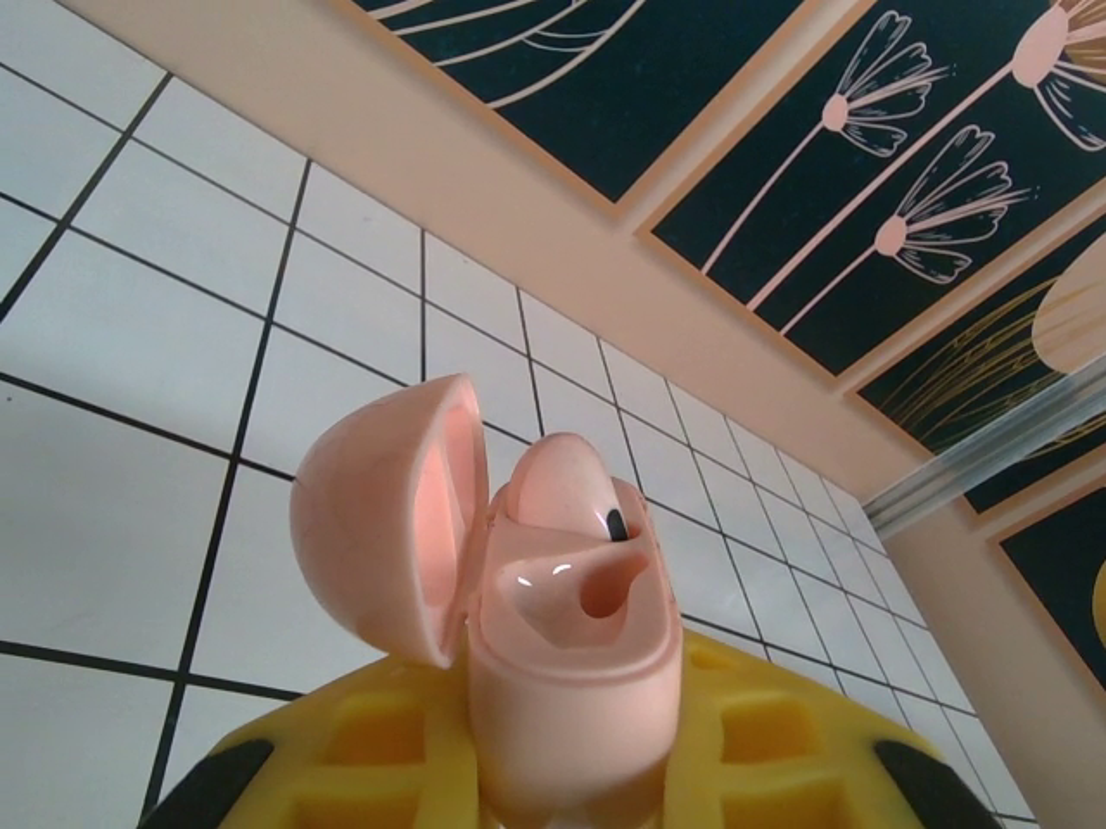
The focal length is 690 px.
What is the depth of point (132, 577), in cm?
24.2
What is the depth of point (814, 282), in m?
0.661
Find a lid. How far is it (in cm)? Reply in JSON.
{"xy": [389, 491], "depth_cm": 6.3}
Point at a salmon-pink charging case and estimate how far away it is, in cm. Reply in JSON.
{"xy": [408, 556], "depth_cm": 6.2}
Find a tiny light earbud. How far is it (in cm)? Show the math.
Position in the image: (562, 487)
Endpoints: (514, 472), (614, 492)
Size in pixels = sqrt((614 - 514)^2 + (492 - 472)^2) = 102 px
Actual size ≈ 1.2 cm
Depth = focal length * actual size / size in pixels = 690 * 1.2 / 102 = 8.1 cm
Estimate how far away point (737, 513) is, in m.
0.632
